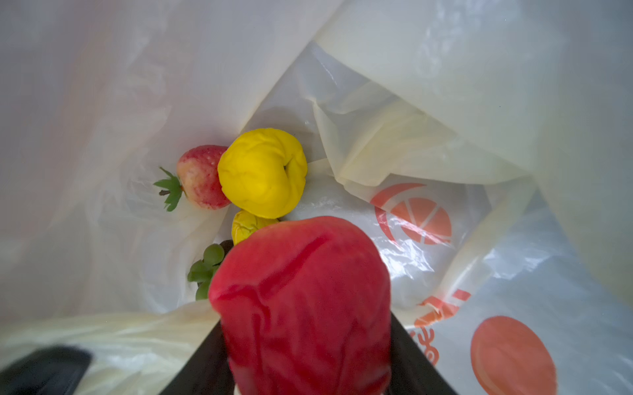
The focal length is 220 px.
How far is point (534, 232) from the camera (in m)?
0.138
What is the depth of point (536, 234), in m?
0.137
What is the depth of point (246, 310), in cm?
6.8
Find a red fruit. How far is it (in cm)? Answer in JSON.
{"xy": [301, 300], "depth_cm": 6.7}
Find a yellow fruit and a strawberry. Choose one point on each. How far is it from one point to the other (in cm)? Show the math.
Yellow fruit: pixel (262, 173), depth ≈ 15.4 cm
Strawberry: pixel (202, 181), depth ≈ 19.8 cm
Offset across the image ≈ 6.3 cm
Depth offset = 19.8 − 15.4 = 4.4 cm
Straight-line distance = √(offset across the image² + depth offset²) = √(6.3² + 4.4²) = 7.7 cm
